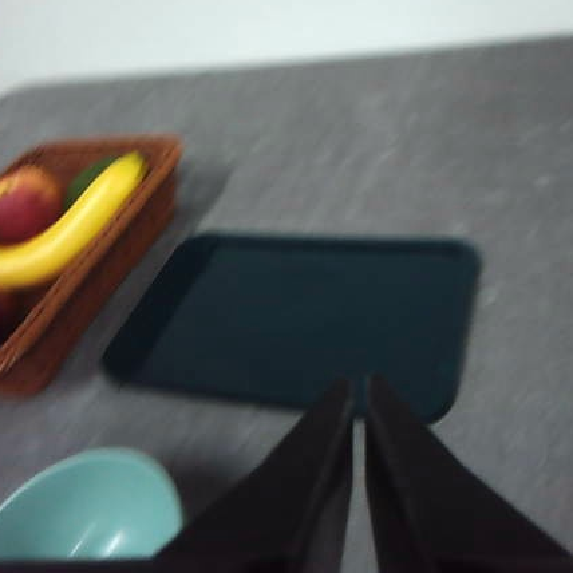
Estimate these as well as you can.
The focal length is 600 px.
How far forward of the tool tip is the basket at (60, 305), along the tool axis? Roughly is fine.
Estimated 29cm.
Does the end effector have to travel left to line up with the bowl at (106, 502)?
Yes
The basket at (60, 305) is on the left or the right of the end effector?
Hmm, left.
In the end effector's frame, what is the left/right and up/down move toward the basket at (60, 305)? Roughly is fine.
It's 21cm left and 12cm down.
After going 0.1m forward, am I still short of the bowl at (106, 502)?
Yes
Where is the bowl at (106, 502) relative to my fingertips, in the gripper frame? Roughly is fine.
Move 14cm left, 19cm down and 17cm forward.
